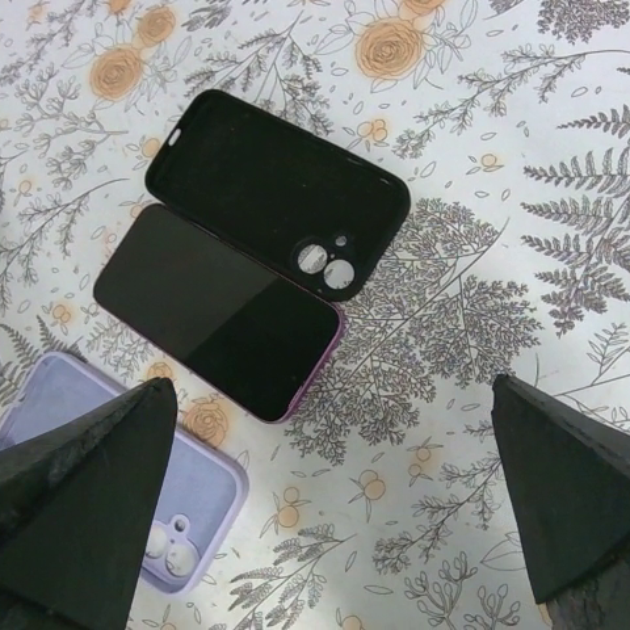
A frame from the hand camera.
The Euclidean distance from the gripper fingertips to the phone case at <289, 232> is 18.0 centimetres.
